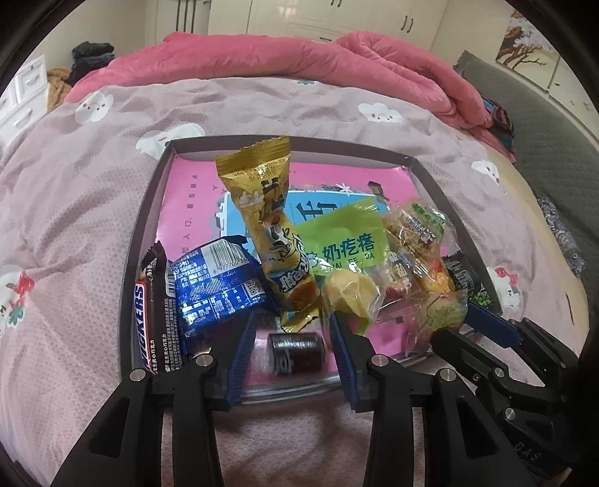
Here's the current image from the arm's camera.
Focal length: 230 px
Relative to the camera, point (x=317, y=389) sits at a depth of 11.6 cm.
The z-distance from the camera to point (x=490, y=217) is 27.0 cm.
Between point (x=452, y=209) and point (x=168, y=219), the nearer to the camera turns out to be point (x=168, y=219).
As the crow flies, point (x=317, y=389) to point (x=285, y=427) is 3.3 cm.
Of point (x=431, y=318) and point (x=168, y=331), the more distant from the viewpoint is point (x=431, y=318).
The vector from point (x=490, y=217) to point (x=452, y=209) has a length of 14.4 cm.
